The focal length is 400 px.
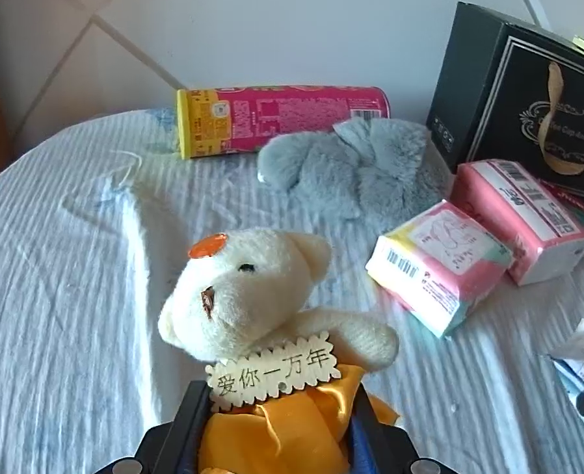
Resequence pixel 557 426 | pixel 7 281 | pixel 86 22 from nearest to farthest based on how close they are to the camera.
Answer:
1. pixel 557 426
2. pixel 7 281
3. pixel 86 22

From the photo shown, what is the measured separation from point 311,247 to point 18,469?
200 mm

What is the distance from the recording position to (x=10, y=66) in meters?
0.402

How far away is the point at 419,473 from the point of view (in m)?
0.072

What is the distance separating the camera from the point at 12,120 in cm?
45.5

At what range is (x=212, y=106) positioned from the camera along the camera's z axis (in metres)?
0.343

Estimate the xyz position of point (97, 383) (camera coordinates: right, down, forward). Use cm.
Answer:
(-11.5, 8.3, 20.5)

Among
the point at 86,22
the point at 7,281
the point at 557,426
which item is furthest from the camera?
the point at 86,22

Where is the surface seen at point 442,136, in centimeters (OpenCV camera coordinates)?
(17.6, -12.2, 44.3)

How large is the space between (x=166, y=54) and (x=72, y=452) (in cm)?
42.7

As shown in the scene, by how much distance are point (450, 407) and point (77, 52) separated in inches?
20.88

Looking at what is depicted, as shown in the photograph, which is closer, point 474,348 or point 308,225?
point 474,348

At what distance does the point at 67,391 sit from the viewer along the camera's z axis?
0.651 feet

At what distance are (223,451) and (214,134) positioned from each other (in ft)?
0.996

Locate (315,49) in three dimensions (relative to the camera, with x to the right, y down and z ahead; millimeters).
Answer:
(29, -224, 440)

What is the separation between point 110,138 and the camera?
398 millimetres

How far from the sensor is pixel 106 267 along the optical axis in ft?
0.891

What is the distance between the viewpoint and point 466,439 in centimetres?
20.1

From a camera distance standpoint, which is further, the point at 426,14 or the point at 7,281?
the point at 426,14

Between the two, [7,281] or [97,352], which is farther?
[7,281]

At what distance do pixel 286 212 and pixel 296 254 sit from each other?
0.208m

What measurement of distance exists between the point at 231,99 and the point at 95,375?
0.258m

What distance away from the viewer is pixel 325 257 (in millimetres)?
136
